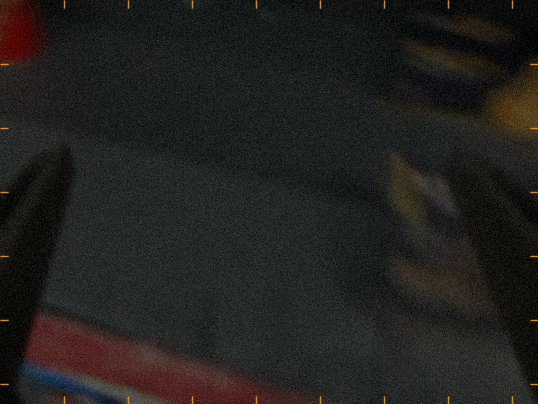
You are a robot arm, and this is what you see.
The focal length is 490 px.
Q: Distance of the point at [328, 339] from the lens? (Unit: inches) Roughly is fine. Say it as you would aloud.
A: twelve inches
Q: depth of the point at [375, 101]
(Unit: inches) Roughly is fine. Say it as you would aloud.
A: seventeen inches
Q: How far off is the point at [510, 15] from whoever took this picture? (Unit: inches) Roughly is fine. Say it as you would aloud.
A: sixteen inches
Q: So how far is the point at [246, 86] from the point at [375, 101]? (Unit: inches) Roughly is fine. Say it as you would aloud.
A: four inches
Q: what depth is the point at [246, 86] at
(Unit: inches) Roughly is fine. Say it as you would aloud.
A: seventeen inches
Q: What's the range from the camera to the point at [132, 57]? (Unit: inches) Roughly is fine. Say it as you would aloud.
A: seventeen inches
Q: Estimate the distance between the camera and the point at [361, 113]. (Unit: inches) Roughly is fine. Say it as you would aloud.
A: sixteen inches
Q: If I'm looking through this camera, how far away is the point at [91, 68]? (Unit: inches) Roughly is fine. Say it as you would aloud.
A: seventeen inches
